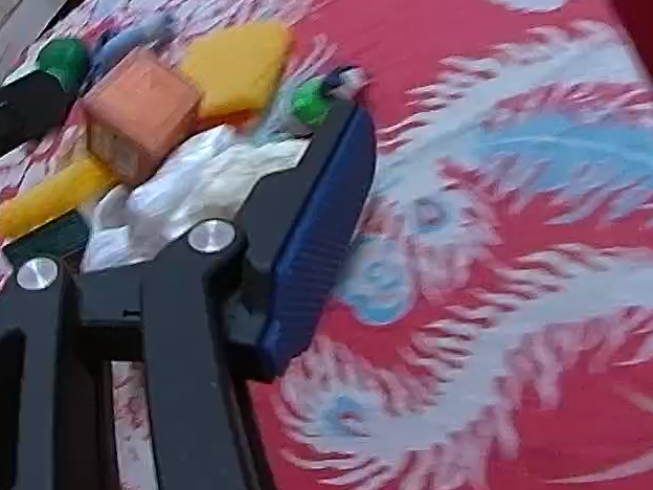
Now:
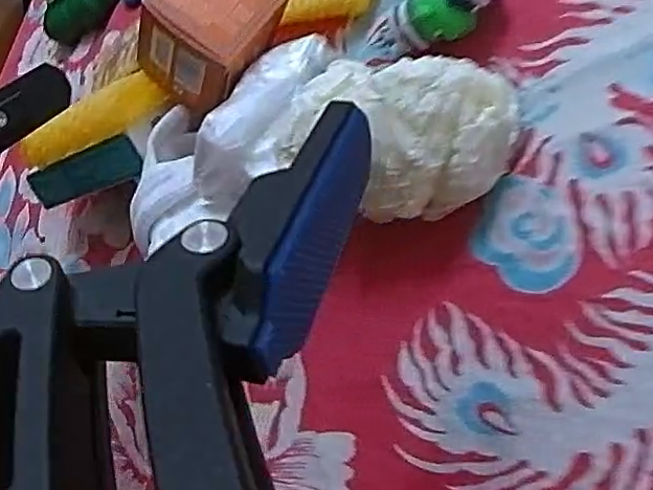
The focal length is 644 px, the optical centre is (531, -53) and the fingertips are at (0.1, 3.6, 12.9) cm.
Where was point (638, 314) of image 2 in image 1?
[454, 340]
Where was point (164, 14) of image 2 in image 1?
[101, 112]
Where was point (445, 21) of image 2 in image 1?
[315, 111]
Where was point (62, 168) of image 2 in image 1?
[28, 240]
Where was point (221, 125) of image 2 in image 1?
[146, 197]
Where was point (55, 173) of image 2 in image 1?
[24, 245]
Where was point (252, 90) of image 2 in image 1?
[172, 171]
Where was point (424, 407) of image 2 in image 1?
[302, 417]
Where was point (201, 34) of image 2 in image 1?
[130, 127]
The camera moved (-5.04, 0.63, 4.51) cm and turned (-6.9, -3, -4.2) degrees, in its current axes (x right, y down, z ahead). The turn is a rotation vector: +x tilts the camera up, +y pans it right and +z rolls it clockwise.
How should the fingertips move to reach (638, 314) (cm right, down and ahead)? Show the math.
Match in image 1: (454, 340)
Lens distortion: too large to triangulate
Depth by eye ≈ 14.4 cm
Right of the camera ≈ 2.7 cm
Down from the camera ≈ 9.4 cm
Offset = (right, down, depth) − fingertips = (2.7, 9.4, 14.4) − (0.1, 3.6, 12.9) = (2.6, 5.8, 1.5) cm
Between the fingers? no
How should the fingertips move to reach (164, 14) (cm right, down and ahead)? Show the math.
Match in image 1: (101, 112)
Lens distortion: too large to triangulate
Depth by eye ≈ 20.9 cm
Right of the camera ≈ -13.5 cm
Down from the camera ≈ 2.5 cm
Offset = (right, down, depth) − fingertips = (-13.5, 2.5, 20.9) − (0.1, 3.6, 12.9) = (-13.6, -1.1, 8.0) cm
Between the fingers? no
